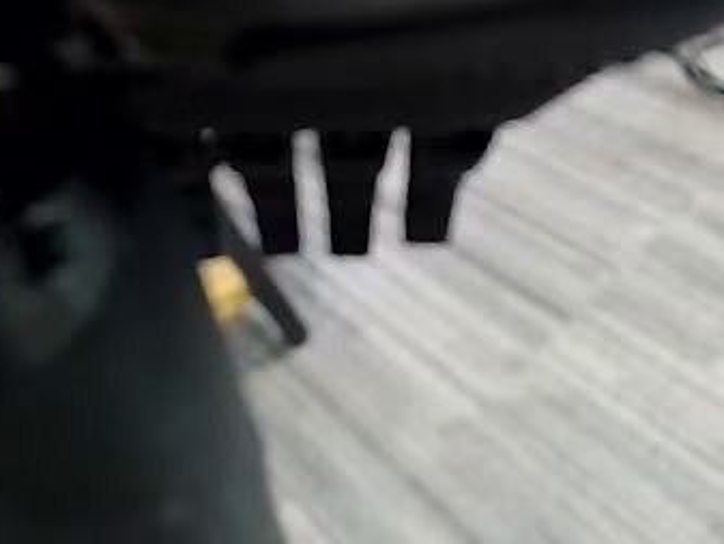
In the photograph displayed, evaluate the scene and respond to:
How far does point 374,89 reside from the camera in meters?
0.064

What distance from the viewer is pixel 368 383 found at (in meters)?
0.626

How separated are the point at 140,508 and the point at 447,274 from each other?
1.953 feet

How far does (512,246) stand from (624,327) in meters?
0.133

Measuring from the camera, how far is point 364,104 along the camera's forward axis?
0.066m

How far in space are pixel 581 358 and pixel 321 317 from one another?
0.258m

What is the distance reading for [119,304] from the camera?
2.70 inches

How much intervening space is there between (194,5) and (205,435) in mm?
51

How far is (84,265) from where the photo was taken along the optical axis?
65mm

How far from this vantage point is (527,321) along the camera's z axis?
609mm

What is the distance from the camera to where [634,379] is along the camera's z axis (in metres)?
0.556

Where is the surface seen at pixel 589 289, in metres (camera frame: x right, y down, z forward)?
(0.211, 0.015, 0.607)

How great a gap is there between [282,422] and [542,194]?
1.152 feet

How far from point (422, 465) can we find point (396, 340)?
0.124 metres

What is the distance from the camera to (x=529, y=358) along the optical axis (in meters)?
0.592

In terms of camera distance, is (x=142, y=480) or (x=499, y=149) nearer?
(x=142, y=480)

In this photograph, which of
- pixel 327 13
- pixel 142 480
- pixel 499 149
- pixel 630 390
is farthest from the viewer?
pixel 499 149

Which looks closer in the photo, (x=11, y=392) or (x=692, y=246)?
(x=11, y=392)

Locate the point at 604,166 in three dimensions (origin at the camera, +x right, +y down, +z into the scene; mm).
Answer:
(248, -109, 667)

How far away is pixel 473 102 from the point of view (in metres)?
0.067

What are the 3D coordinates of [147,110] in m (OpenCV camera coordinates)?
(-0.022, -0.017, 0.066)

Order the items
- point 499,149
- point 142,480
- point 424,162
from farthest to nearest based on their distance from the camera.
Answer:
1. point 499,149
2. point 424,162
3. point 142,480

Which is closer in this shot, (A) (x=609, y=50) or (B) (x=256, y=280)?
(A) (x=609, y=50)
